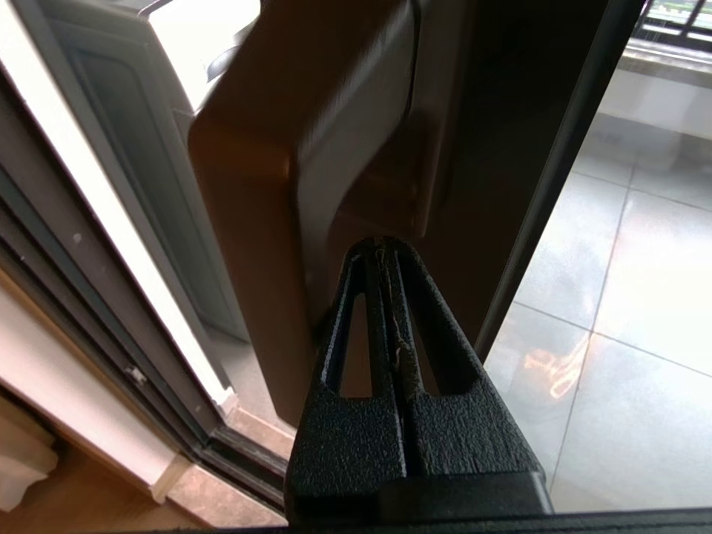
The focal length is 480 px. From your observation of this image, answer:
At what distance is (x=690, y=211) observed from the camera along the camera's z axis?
145.0 centimetres

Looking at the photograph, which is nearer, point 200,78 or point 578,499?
point 200,78

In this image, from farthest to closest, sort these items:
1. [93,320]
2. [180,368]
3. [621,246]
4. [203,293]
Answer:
1. [621,246]
2. [203,293]
3. [180,368]
4. [93,320]

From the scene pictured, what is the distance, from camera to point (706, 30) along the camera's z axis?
142.4cm

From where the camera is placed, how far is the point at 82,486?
1.002 m

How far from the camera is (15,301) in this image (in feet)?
1.771

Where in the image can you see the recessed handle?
[336,163]

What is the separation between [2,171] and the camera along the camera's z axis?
432 millimetres

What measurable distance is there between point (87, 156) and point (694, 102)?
1661 millimetres

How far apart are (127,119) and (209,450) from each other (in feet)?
2.327

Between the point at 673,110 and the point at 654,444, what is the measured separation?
103.7cm

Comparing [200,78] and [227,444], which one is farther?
[227,444]

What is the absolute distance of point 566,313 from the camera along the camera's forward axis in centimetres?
126.1

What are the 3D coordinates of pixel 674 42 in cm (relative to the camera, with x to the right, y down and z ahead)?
(95.3, -67.3, 145.3)

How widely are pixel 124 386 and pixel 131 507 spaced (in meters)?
0.435

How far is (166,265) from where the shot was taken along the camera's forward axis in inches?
27.89

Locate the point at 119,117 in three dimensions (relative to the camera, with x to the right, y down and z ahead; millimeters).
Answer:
(-380, -239, 747)

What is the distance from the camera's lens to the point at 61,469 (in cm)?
102.1
